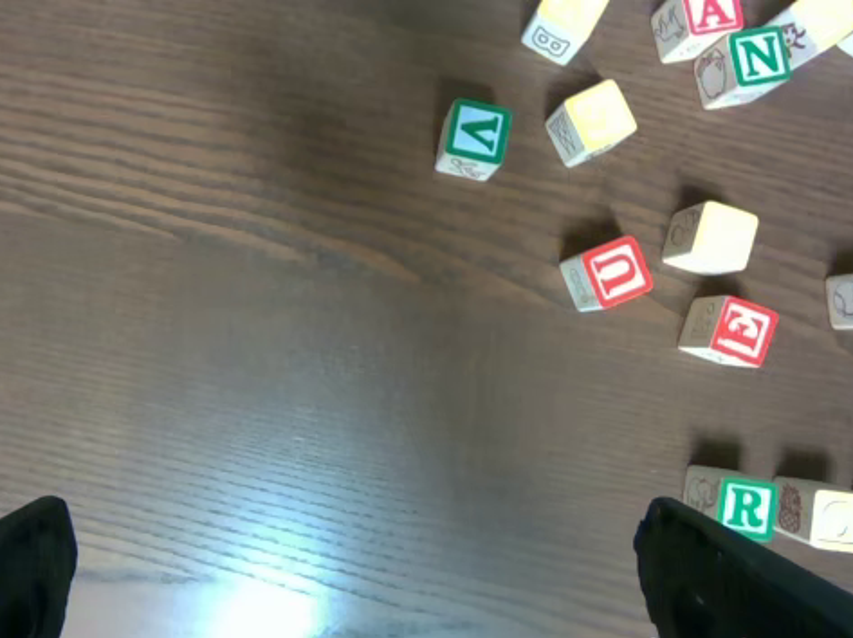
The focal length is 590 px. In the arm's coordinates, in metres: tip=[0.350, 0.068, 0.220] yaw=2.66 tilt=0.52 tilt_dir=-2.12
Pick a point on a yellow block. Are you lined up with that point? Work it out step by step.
Yellow block: at (596, 107)
Where the gripper would land: (332, 413)
Error right in the image ≈ 0.133 m
Error up in the image ≈ 0.160 m
Image right, in the arm's axes = (cos(yaw), sin(yaw)) = (cos(2.66), sin(2.66)) = (-0.886, 0.463)
Image up, in the arm's axes = (-sin(yaw), cos(yaw)) = (-0.463, -0.886)
Move = error right * image right + error up * image up = 0.133 * (-0.886, 0.463) + 0.160 * (-0.463, -0.886) = (-0.192, -0.080) m
Goal = tip + move = (0.350, 0.068) + (-0.192, -0.080) = (0.158, -0.012) m
Length of the move = sqrt((-0.192)^2 + (-0.080)^2) = 0.208 m
Lined up (within 0.02 m)? 0.208 >= 0.02, so no
